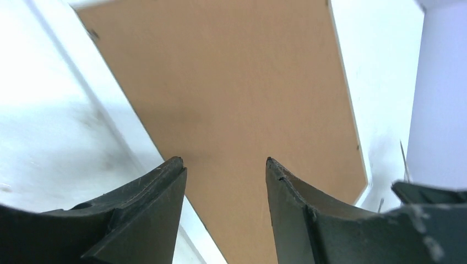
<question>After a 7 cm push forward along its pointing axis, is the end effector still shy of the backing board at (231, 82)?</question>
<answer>yes</answer>
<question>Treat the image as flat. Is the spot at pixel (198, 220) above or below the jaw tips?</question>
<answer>below</answer>
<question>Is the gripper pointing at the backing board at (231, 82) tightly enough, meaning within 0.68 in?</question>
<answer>no</answer>
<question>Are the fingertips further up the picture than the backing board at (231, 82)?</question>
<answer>no</answer>
